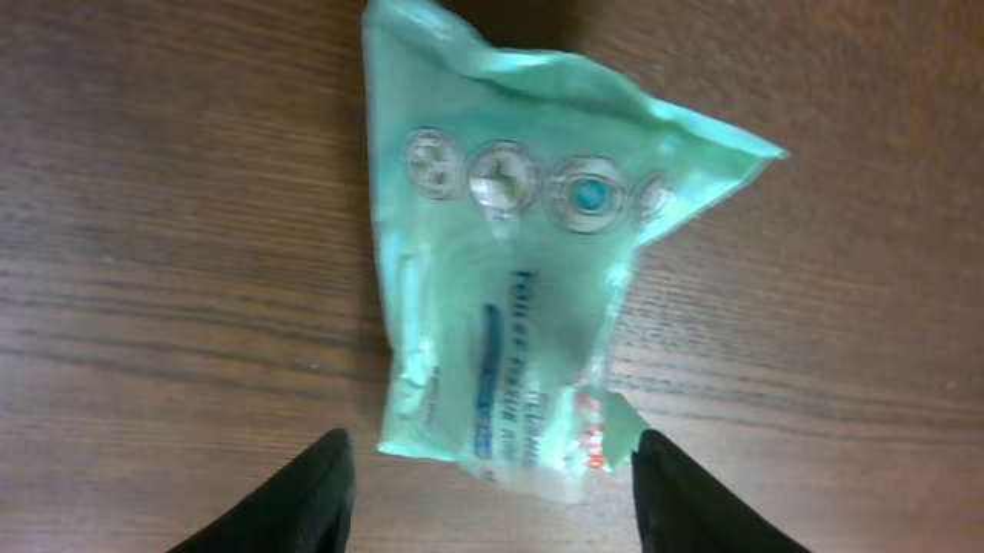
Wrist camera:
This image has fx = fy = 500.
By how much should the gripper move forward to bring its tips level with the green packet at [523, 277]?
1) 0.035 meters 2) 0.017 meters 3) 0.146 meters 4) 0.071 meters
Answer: 2
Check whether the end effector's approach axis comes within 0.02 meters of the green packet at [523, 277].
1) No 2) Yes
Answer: 1
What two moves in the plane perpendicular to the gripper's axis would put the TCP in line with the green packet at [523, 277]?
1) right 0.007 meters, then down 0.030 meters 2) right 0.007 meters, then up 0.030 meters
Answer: 2
